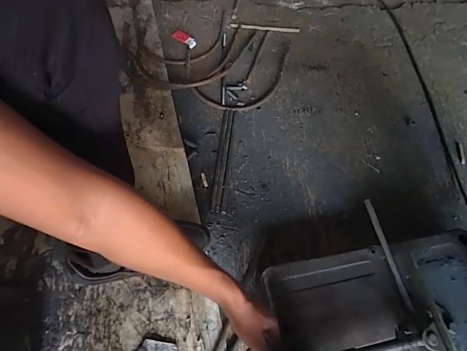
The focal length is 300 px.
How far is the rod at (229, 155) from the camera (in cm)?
73.3
